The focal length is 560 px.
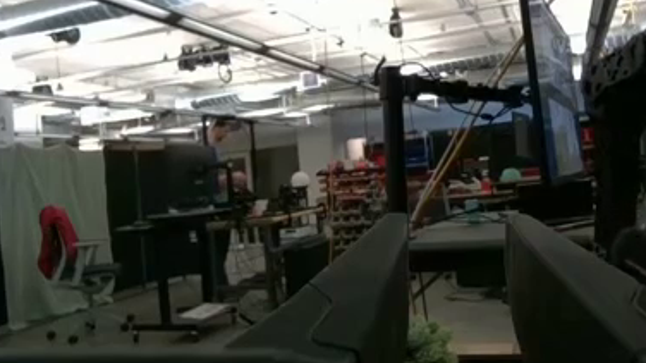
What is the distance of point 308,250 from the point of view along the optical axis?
4322mm

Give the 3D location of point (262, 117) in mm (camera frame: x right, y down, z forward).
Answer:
(-559, -612, 5410)

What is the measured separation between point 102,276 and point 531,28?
3.91 m

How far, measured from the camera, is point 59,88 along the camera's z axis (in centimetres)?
532.7

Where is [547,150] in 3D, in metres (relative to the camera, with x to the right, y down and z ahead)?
(0.459, -0.062, 1.086)

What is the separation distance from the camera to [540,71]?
3.549 ft

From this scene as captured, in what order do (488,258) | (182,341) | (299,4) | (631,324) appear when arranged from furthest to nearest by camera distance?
1. (299,4)
2. (182,341)
3. (488,258)
4. (631,324)

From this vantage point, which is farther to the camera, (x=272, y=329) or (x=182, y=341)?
(x=182, y=341)

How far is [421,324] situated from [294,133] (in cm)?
483.1

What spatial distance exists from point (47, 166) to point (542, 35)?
3971mm

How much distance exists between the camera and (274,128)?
546.8 cm

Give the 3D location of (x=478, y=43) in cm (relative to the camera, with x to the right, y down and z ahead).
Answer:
(154.1, -136.2, 528.6)

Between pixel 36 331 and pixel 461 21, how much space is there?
4321 mm

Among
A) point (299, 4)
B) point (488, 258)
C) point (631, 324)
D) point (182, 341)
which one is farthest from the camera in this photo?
point (299, 4)

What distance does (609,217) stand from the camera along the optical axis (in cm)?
64.3

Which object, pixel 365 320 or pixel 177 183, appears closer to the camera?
pixel 365 320

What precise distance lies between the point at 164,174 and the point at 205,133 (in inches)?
31.68

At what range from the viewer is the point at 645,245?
1.344ft

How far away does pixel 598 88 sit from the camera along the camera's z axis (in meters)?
0.60

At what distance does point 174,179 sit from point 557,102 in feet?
12.44

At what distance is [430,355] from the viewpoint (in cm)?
64.2

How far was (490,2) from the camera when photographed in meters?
5.01

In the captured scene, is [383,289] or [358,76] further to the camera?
[358,76]
